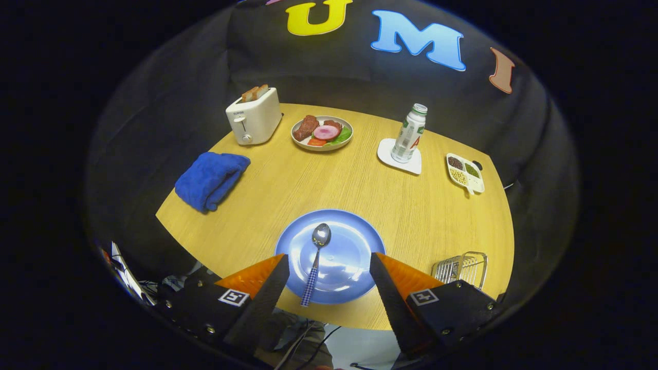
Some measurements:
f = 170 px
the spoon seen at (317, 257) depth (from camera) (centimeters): 27.4
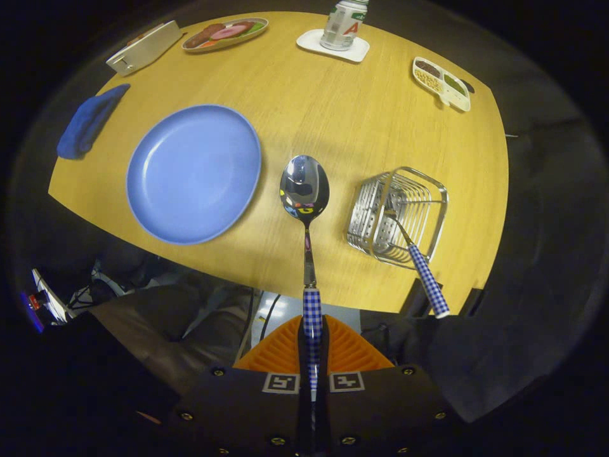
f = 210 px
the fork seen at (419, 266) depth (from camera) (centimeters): 17.2
